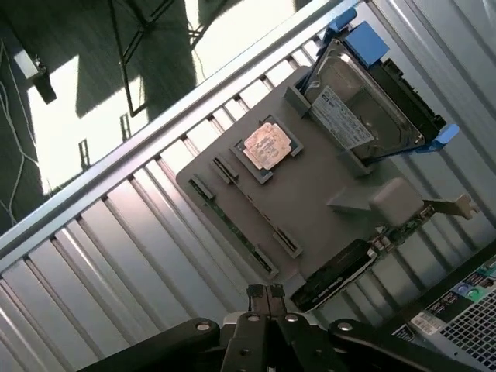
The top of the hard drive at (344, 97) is six inches above the work surface.
